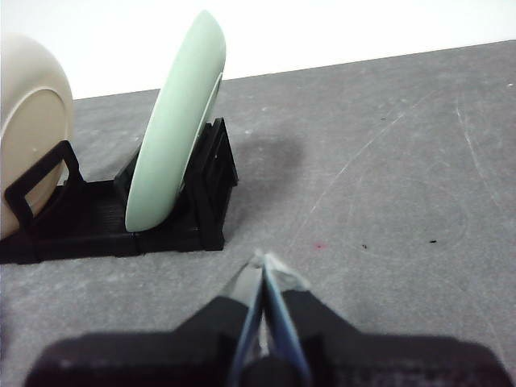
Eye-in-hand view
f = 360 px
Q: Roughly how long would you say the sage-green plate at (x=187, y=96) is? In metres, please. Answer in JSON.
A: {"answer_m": 0.171}
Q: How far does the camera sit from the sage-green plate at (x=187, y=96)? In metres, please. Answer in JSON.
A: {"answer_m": 0.241}
